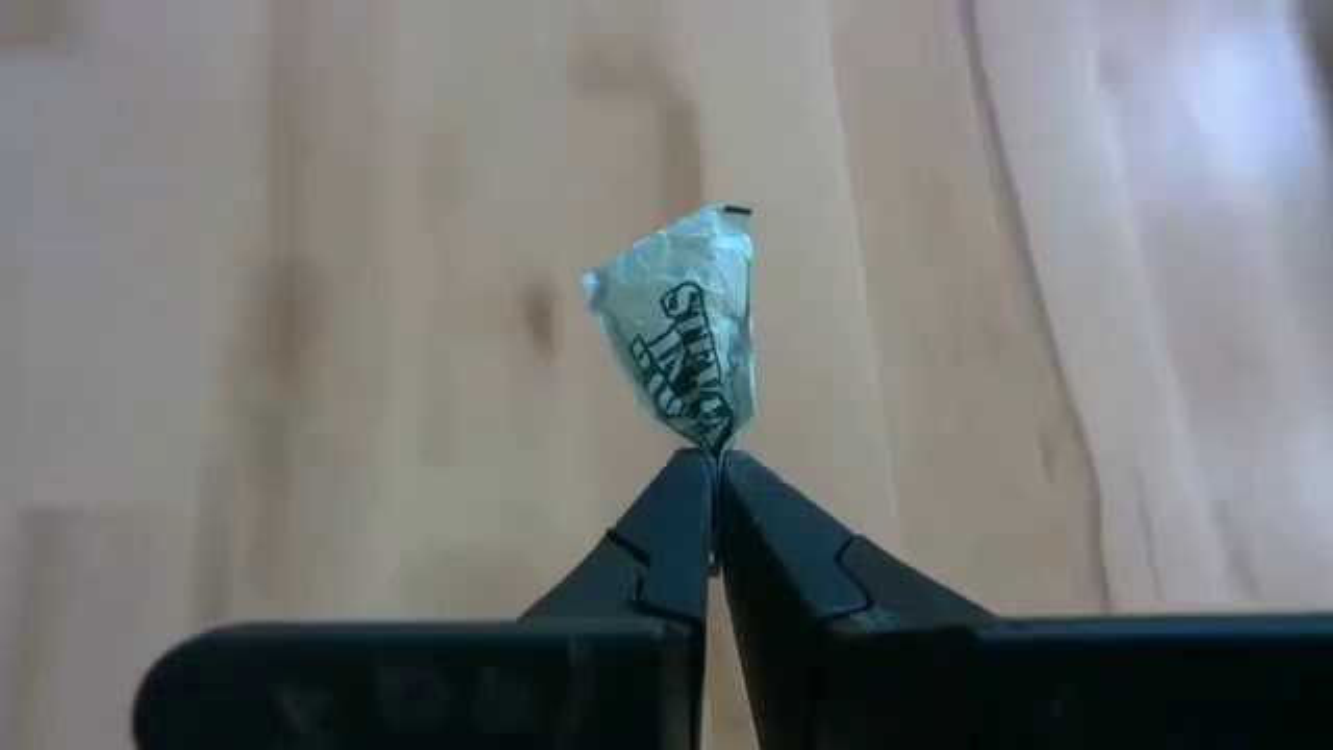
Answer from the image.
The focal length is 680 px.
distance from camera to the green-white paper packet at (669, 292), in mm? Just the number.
106
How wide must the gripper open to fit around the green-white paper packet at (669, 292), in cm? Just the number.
2.3
